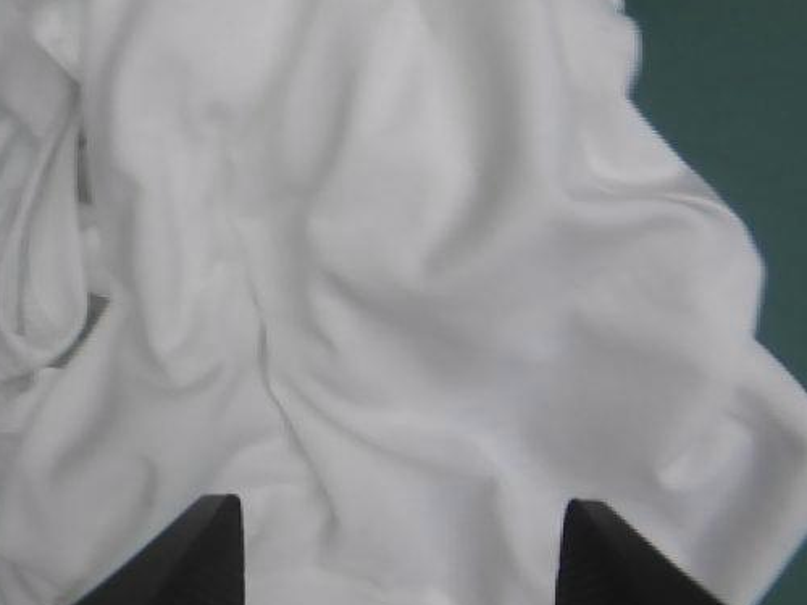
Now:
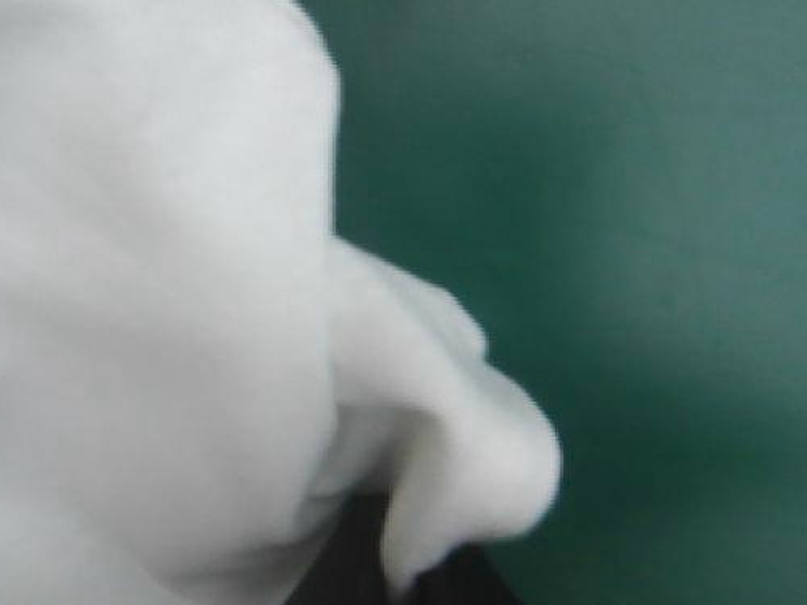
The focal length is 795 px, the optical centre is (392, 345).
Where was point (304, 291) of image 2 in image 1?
[723, 363]
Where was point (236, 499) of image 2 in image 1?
[652, 458]
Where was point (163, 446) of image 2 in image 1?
[621, 423]
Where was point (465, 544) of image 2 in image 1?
on the gripper
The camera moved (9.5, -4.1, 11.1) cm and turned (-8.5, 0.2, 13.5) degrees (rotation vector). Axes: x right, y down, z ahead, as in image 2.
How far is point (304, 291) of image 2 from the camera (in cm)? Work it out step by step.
Same point in image 1: (723, 363)
Lens distortion: small
Without the rotation = (723, 363) rotated by (8.5, -0.2, -13.5) degrees = (706, 167)
Disparity in x = 706 − 304 = 402 px
Pixels from centre = 706 − 392 = 314 px
Depth = (focal length × move right − pixels from centre × move ahead) / disparity = (795 × 9.5 − 314 × 11.1) / 402 = (7552.5 − 3485.4) / 402 = 4067.1 / 402 = 10.1 cm
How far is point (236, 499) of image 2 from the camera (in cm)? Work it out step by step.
Same point in image 1: (652, 458)
Lens distortion: small
Without the rotation = (652, 458) rotated by (8.5, -0.2, -13.5) degrees = (653, 277)
Disparity in x = 653 − 236 = 417 px
Pixels from centre = 653 − 392 = 261 px
Depth = (focal length × move right − pixels from centre × move ahead) / disparity = (795 × 9.5 − 261 × 11.1) / 417 = (7552.5 − 2897.1) / 417 = 4655.4 / 417 = 11.2 cm
